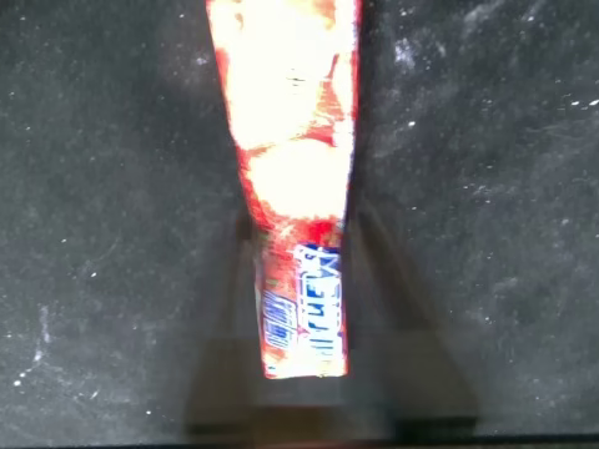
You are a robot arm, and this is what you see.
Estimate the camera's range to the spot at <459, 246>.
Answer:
Maybe 13.7 centimetres.
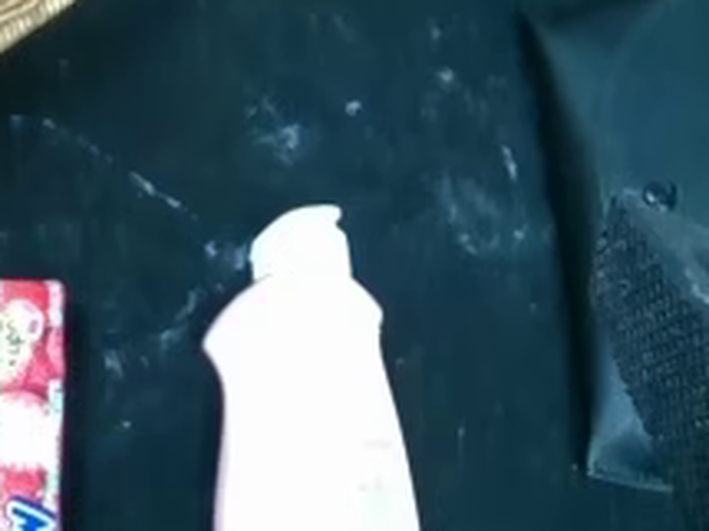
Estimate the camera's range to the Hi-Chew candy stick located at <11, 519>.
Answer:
Maybe 26.0 centimetres.
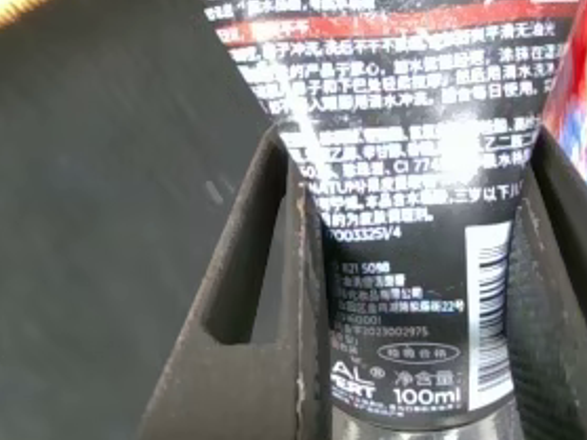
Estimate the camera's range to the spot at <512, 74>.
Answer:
Maybe 8.6 centimetres.
